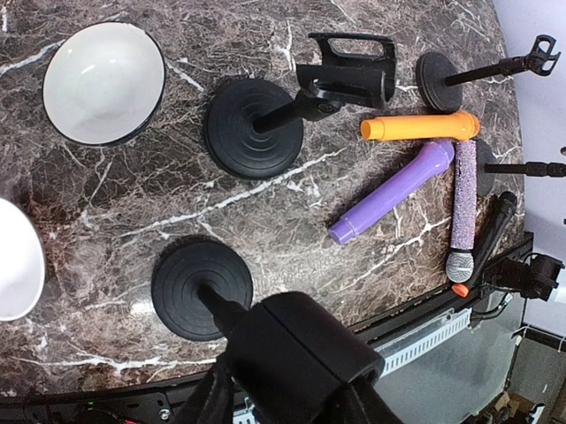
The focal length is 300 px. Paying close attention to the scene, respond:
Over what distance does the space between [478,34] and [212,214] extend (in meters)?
0.659

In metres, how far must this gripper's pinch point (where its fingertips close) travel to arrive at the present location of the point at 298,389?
0.022

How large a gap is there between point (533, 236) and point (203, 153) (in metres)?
0.855

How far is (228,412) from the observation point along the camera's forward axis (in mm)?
83

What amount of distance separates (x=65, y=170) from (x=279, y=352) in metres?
0.290

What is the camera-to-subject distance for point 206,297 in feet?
0.887

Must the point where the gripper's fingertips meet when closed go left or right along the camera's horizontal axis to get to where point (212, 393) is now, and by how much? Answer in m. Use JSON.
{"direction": "left", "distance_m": 0.019}

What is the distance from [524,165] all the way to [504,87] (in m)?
0.279

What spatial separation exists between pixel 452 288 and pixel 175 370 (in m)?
0.472

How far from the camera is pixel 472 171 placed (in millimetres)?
424

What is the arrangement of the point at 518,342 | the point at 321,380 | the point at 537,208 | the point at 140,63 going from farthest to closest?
the point at 518,342, the point at 537,208, the point at 140,63, the point at 321,380

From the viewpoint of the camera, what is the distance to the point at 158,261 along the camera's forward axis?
0.985 ft

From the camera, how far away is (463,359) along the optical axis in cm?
53.6

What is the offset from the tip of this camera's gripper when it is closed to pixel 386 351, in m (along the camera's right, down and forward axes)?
(0.174, 0.166, 0.337)

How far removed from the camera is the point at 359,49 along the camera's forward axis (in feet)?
1.198

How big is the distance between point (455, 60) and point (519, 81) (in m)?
0.340

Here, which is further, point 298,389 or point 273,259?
point 273,259

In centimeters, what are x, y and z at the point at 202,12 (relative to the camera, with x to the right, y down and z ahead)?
(-8.3, -22.9, 28.8)

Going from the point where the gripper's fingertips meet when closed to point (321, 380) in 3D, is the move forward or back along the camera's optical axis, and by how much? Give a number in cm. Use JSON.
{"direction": "back", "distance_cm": 2.2}

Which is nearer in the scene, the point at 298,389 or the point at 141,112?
the point at 298,389

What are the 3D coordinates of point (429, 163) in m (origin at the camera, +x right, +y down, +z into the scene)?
(0.211, -0.068, 0.378)

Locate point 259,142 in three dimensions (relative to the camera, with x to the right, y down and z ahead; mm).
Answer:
(-17, -72, 306)

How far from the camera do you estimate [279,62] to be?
32.6cm

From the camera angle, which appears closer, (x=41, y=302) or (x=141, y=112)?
(x=141, y=112)

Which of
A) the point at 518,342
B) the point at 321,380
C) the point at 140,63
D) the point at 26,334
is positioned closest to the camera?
the point at 321,380

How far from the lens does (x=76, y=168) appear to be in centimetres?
26.0

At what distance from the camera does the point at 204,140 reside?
0.979 ft
